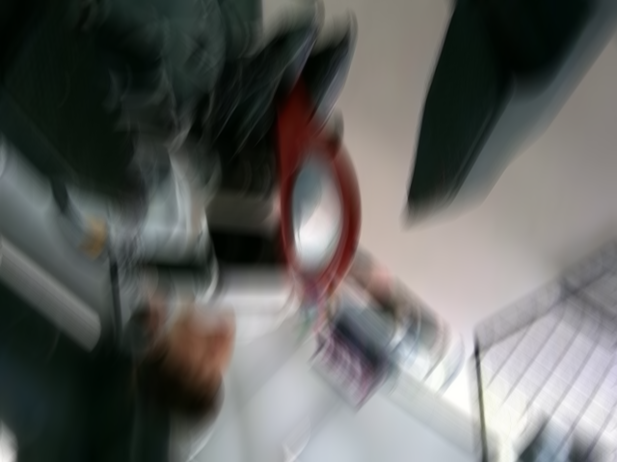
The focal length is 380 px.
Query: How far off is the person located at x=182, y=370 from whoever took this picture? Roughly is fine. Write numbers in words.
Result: eighty-five centimetres
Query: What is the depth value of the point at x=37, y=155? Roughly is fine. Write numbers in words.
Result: seven centimetres
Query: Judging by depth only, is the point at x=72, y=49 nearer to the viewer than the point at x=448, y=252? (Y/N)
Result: Y
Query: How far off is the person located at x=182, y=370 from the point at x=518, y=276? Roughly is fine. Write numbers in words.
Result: seventy-six centimetres
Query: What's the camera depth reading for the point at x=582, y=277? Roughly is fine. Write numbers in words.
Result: twenty-four centimetres
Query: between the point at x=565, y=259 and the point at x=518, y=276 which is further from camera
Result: the point at x=518, y=276
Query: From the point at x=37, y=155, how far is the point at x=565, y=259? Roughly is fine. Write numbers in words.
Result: twenty-eight centimetres
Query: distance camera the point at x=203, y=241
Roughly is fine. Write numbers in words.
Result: seventeen centimetres
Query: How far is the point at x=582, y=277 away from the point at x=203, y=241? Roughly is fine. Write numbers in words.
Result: twenty-four centimetres
